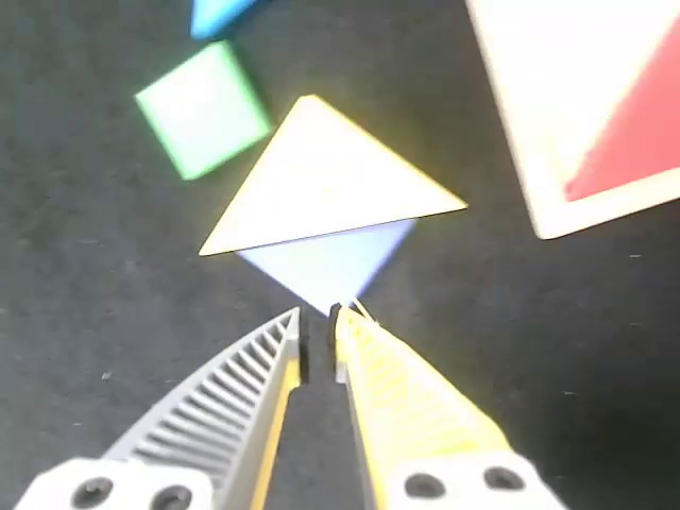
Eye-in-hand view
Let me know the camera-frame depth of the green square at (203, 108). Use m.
0.173m
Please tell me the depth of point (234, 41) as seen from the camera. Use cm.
17.6cm
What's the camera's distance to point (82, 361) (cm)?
21.1cm
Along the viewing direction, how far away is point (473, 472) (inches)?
2.9in
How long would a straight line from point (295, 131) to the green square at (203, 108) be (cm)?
3.5cm
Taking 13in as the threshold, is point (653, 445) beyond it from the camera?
no
